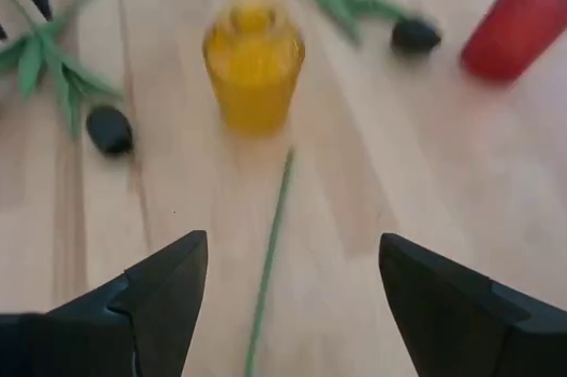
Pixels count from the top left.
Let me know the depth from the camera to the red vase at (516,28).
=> The camera depth at the red vase at (516,28) is 11.0 inches.
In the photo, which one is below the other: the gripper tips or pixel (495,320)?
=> Pixel (495,320) appears below the gripper tips in the photo.
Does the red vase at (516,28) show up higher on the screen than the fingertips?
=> Yes.
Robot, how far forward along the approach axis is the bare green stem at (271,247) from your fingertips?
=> The remaining forward travel before the fingers are even with the bare green stem at (271,247) is 5.3 inches.
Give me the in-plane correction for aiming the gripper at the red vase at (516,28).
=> Aligning the claw with the red vase at (516,28) in the gripper's own frame takes 7.6 inches right and 3.0 inches up.
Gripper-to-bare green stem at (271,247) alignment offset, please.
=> For a straight-on approach to the bare green stem at (271,247), shift the end effector 0.2 inches left and 3.2 inches down.
